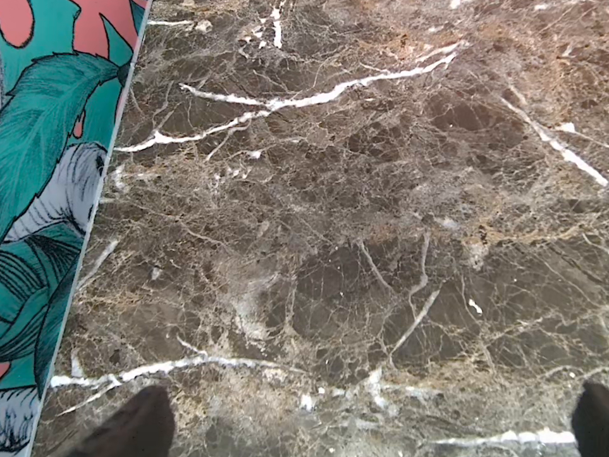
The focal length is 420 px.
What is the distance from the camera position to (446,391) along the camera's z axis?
246 millimetres

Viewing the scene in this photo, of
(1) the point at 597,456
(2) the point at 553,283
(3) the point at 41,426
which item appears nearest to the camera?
(1) the point at 597,456

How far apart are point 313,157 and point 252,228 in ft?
0.21

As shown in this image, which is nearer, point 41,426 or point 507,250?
point 507,250

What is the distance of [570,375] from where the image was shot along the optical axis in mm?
225

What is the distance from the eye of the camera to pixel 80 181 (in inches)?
16.05

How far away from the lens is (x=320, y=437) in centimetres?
26.6

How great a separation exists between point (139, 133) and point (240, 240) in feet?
0.44

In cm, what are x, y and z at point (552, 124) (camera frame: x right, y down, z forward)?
(16.4, -6.4, 25.4)

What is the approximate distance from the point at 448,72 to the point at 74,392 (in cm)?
32.9

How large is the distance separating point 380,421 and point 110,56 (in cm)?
39.0

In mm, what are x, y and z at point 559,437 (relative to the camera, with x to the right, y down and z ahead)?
(136, 103, 222)

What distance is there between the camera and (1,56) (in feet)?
1.10

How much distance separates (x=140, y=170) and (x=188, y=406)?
16.9cm

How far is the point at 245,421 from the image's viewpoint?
283 mm

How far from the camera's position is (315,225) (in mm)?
296

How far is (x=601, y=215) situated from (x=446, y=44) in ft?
0.51

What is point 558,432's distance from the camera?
0.22 metres

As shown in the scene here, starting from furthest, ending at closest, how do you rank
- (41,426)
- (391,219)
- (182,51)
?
1. (182,51)
2. (41,426)
3. (391,219)

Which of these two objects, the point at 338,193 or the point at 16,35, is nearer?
the point at 338,193

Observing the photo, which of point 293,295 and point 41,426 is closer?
point 293,295

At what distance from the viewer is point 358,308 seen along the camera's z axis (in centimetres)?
27.4

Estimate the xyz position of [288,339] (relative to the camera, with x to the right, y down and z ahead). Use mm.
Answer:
(-8, 64, 285)
